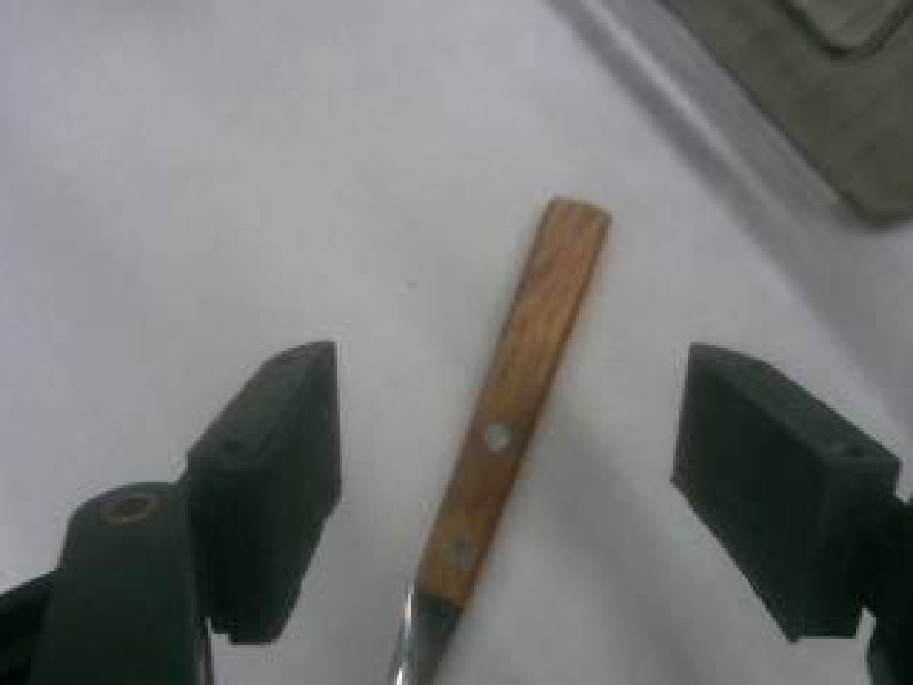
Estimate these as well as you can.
What's the grasp width for the wooden handle (millimetres)? Use a full sentence. A gripper closing on the wooden handle needs an opening of about 13 mm.
Roughly how long would you say the wooden handle is (millimetres)? Use a full sentence. Taking its longest dimension, the wooden handle measures about 97 mm.
How far does the wooden handle lie from the point of view of this shot (millimetres)? Use a full sentence. Looking through the camera, the wooden handle is about 150 mm away.
